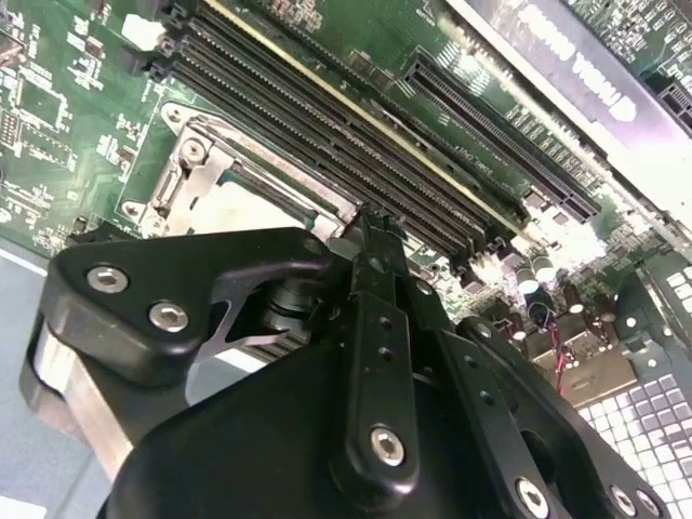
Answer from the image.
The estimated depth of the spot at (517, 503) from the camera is 0.061 m.
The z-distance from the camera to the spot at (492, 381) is 0.088 m.
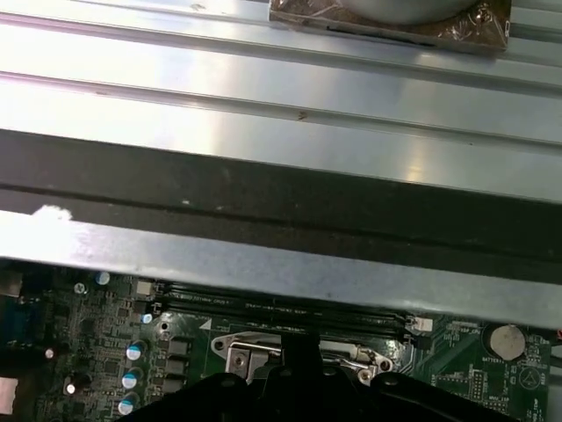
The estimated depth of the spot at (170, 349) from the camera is 0.191 m.
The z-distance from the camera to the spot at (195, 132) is 0.229 m.
